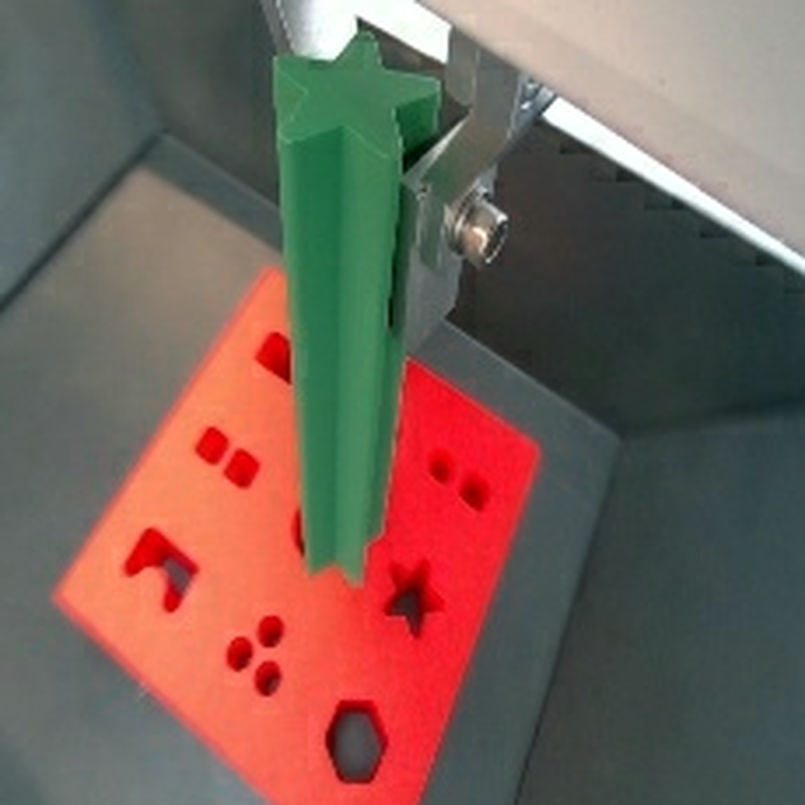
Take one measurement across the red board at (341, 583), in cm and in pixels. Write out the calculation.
Actual size: about 22.9 cm
Edges: (145, 457), (466, 664)
Size in the image = sqrt((466 - 145)^2 + (664 - 457)^2) = 382 px
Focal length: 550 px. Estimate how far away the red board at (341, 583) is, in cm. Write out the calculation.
Depth = focal length * actual size / size in the image = 550 * 22.9 / 382 = 33.0 cm
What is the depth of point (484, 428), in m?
0.387
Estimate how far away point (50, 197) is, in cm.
49.1
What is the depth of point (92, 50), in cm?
51.4
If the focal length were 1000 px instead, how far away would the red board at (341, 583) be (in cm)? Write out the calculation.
Depth = focal length * actual size / size in the image = 1000 * 22.9 / 382 = 59.9 cm
